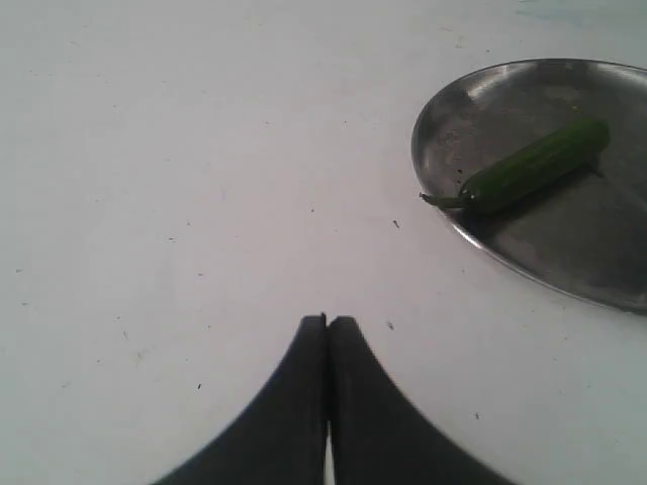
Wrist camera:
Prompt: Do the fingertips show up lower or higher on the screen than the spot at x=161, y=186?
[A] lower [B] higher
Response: [A] lower

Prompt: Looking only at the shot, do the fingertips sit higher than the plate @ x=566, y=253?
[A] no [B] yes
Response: [A] no

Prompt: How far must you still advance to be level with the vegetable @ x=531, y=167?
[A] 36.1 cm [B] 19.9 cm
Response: [B] 19.9 cm

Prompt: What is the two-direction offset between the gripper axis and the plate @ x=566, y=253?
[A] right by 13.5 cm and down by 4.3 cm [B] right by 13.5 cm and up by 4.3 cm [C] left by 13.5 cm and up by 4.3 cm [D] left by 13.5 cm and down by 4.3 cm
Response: [A] right by 13.5 cm and down by 4.3 cm

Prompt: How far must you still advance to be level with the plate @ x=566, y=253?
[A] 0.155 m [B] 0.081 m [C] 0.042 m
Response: [A] 0.155 m

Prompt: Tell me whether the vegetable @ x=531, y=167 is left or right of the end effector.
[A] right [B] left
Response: [A] right

